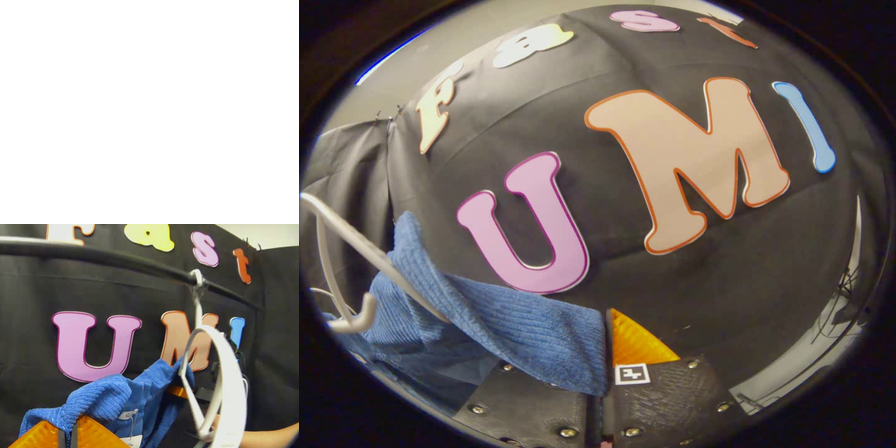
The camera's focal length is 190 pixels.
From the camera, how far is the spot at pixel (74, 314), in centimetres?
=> Around 56.8cm.
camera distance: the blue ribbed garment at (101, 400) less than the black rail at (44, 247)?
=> no
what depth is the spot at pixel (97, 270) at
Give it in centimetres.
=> That's 57.7cm.
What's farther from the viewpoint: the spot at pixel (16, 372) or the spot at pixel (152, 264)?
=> The spot at pixel (16, 372) is further.
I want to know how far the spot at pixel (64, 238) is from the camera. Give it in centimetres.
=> Somewhere near 50.2cm.
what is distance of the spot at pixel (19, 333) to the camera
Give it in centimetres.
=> About 47.4cm.
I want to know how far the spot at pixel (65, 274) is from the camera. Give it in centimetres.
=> Depth: 53.1cm.
